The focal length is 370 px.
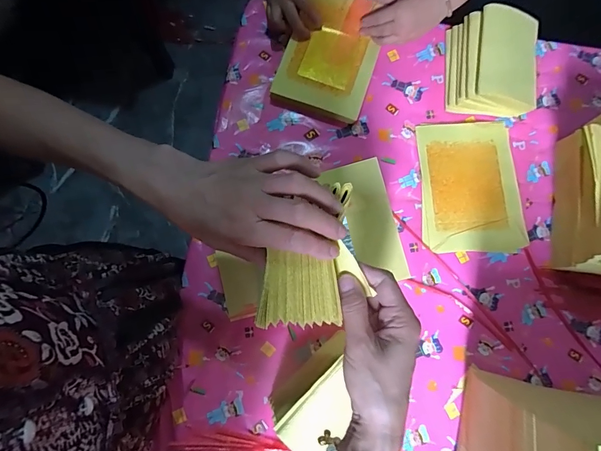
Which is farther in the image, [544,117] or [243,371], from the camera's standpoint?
[544,117]

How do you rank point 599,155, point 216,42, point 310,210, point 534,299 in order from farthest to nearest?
point 216,42 → point 534,299 → point 599,155 → point 310,210

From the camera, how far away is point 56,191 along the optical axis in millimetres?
1374

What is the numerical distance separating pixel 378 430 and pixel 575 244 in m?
0.502

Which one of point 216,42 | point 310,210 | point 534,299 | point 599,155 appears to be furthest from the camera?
point 216,42

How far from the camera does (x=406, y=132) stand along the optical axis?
0.672 metres

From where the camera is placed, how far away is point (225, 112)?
66.5cm

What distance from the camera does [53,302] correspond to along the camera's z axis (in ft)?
0.909

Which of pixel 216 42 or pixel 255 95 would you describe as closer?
pixel 255 95

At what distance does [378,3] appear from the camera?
615 millimetres

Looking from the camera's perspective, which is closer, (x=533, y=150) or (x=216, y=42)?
(x=533, y=150)

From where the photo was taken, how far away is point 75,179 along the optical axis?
1.372 m

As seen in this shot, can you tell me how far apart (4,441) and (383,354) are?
24.5 centimetres

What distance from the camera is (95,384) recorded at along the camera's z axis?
0.952 ft

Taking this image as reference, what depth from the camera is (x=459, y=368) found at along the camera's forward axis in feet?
2.009

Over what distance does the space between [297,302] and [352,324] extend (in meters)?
0.047

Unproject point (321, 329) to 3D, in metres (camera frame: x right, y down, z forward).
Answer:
(0.034, 0.172, 0.614)

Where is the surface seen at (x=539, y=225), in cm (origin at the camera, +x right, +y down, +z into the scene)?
(41.7, 0.0, 65.5)

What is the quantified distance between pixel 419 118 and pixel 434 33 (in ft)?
0.557

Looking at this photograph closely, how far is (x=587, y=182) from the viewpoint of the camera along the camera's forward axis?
1.930ft

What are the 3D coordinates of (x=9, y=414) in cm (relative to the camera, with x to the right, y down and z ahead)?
(-16.6, 10.8, 20.8)

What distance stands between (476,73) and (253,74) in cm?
38.8

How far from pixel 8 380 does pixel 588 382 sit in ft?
2.512
